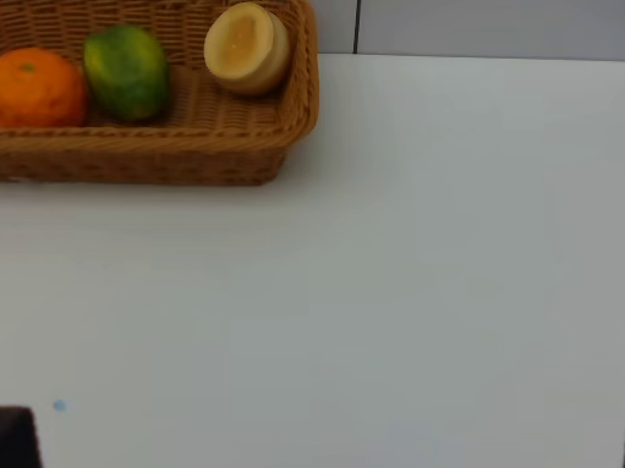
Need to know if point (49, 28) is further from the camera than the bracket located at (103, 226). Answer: no bracket visible
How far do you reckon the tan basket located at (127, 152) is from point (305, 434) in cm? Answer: 21.1 cm
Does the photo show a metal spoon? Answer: no
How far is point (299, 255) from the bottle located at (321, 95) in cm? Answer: not in frame
